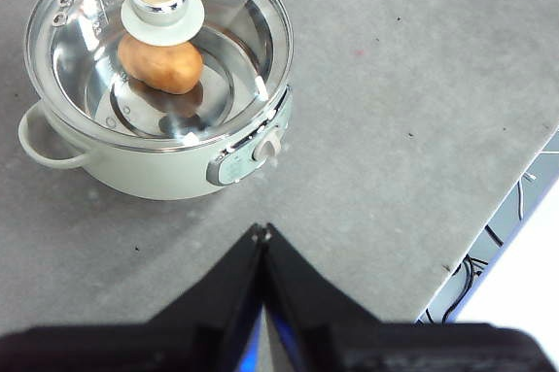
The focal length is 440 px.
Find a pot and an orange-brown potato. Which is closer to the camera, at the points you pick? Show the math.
Pot: pixel (147, 159), depth ≈ 37.1 cm
Orange-brown potato: pixel (161, 64), depth ≈ 44.8 cm
Depths: 37.1 < 44.8
Closer to the camera: pot
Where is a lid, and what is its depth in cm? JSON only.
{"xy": [90, 21], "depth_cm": 44.2}
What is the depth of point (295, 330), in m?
0.078
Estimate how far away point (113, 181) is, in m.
0.429
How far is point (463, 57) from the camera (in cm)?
60.7
